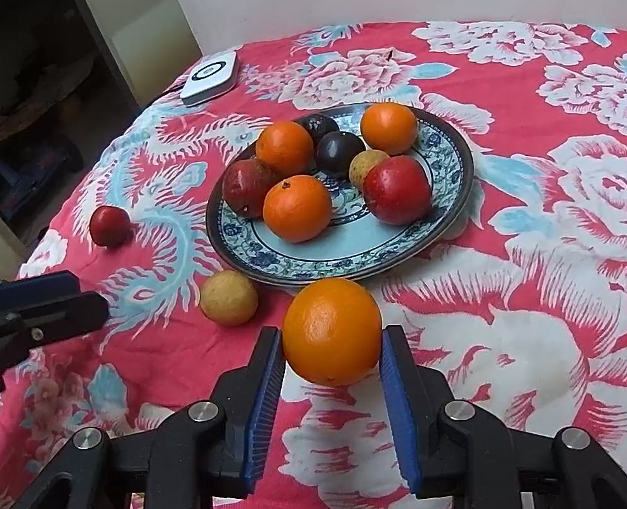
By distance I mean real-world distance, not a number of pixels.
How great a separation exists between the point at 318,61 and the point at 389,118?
0.192m

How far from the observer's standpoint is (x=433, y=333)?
0.488 ft

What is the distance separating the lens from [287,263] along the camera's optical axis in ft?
0.612

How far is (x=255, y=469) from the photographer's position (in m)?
0.073

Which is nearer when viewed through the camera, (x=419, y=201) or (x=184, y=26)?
(x=419, y=201)

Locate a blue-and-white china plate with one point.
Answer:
(435, 186)

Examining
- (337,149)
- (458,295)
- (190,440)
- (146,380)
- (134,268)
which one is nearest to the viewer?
(190,440)

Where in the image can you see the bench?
(619, 255)

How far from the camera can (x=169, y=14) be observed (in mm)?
1341

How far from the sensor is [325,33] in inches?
15.31

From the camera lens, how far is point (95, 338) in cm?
20.2

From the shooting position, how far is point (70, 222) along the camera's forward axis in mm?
301

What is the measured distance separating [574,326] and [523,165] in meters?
0.102

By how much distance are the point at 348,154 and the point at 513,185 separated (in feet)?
0.294

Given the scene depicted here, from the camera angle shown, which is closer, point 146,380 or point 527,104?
point 146,380

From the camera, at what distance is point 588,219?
0.505 feet

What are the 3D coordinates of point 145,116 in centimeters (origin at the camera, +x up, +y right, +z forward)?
(15.4, -19.3, 39.6)

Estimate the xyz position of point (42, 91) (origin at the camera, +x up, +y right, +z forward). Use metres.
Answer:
(1.171, -2.039, 2.197)

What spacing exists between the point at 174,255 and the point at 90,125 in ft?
7.460
